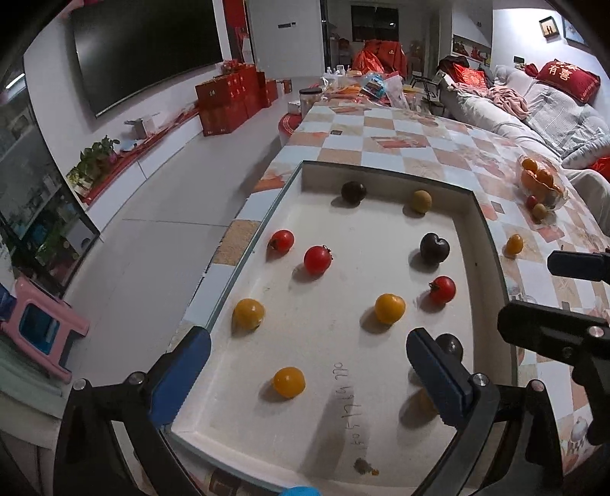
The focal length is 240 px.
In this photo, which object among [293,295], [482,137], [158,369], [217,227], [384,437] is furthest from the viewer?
[217,227]

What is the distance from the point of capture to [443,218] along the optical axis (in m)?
0.234

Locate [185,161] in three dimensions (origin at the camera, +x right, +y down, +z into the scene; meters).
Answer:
(-0.986, -0.800, 1.597)

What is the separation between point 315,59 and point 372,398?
192.03 inches

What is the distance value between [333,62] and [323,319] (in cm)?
519.9

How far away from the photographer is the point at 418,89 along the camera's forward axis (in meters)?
2.042

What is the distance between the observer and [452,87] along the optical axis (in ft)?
5.060

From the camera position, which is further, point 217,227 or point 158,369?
point 217,227

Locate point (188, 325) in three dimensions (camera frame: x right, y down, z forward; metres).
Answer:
(-0.101, 0.055, 0.177)

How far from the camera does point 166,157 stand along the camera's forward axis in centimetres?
153.1

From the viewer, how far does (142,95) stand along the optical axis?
1.234 metres

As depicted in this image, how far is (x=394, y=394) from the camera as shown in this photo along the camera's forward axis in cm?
13.0

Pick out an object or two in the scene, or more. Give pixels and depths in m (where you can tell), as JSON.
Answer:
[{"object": "white tray", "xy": [386, 219], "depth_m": 0.236}, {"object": "yellow tomato", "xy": [249, 313], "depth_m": 0.159}, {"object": "pink stool", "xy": [42, 327]}]

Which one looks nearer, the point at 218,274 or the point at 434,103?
the point at 218,274

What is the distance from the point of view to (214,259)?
22.0 centimetres

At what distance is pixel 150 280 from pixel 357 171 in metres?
1.062

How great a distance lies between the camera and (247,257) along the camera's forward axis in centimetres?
17.6

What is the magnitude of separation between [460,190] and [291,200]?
19.7 centimetres
